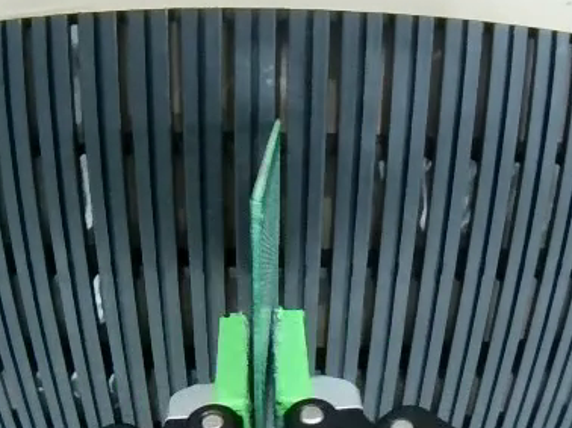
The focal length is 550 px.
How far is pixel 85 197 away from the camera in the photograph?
0.18m

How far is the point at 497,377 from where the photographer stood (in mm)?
204

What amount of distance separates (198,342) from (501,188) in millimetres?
119

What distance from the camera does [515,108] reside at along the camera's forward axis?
0.16 meters

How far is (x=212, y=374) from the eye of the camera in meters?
0.20

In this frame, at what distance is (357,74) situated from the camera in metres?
0.16

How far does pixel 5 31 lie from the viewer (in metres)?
0.15

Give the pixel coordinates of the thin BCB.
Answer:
(265, 232)

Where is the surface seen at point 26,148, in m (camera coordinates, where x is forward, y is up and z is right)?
(0.165, 0.021, -0.085)

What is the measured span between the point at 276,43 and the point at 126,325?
0.11m

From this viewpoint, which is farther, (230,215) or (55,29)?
(230,215)

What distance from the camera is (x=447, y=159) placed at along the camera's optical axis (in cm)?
17.0

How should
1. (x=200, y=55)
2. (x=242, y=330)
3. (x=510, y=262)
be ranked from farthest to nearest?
1. (x=510, y=262)
2. (x=200, y=55)
3. (x=242, y=330)

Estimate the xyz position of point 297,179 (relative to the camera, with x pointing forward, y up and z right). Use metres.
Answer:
(0.170, 0.011, 0.004)

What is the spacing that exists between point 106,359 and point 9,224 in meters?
0.06

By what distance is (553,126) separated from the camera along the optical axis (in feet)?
0.55

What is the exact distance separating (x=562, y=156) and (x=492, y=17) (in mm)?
54

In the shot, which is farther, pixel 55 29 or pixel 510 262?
pixel 510 262
